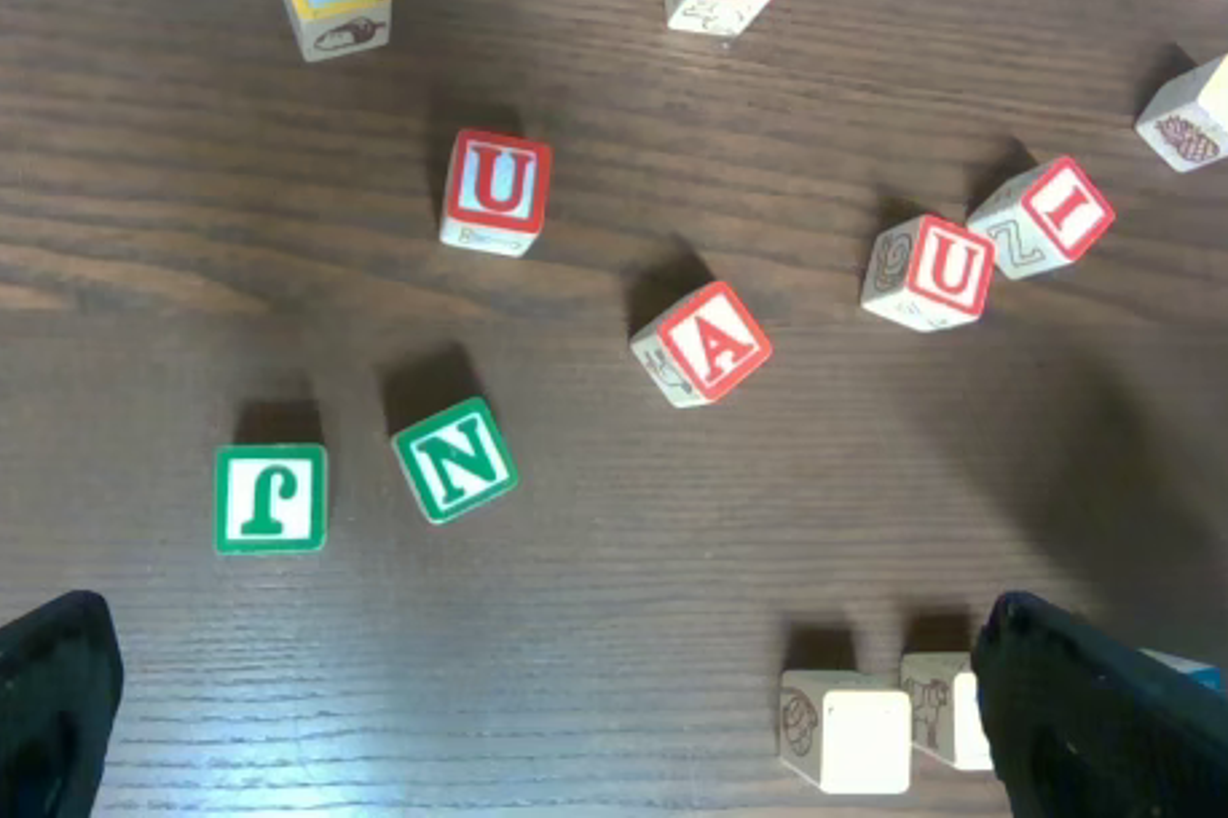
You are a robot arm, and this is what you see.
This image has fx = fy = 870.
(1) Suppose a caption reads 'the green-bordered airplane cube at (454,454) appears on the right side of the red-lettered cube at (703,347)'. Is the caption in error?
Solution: yes
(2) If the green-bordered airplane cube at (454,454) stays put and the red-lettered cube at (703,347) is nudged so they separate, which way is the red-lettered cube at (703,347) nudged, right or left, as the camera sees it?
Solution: right
